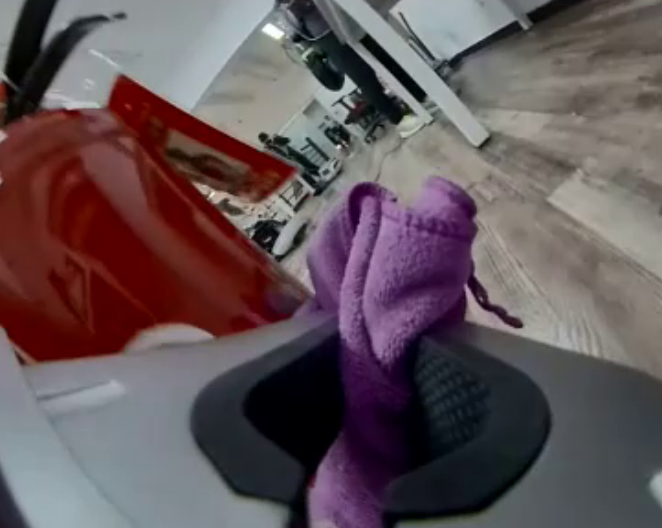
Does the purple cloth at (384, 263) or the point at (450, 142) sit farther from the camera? point at (450, 142)
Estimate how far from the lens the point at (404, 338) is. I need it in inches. 4
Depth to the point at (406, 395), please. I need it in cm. 10
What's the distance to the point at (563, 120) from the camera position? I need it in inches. 16
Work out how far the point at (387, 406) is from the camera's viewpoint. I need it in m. 0.10
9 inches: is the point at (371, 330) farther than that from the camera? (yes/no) No
